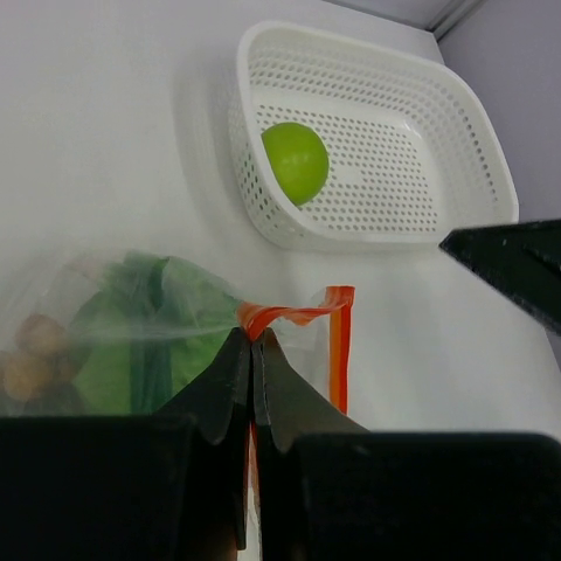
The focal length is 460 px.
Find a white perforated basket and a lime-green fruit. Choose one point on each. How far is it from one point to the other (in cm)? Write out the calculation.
White perforated basket: at (418, 170), depth ~ 60.7 cm
Lime-green fruit: at (296, 151), depth ~ 41.6 cm
Gap in the image plane ~ 18.6 cm
Depth gap = 60.7 - 41.6 = 19.1 cm
Straight-line distance = sqrt(gap in the image plane**2 + depth gap**2) = sqrt(18.6**2 + 19.1**2) = 26.7 cm
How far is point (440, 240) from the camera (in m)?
0.452
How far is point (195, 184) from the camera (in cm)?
44.6
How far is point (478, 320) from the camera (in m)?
0.567
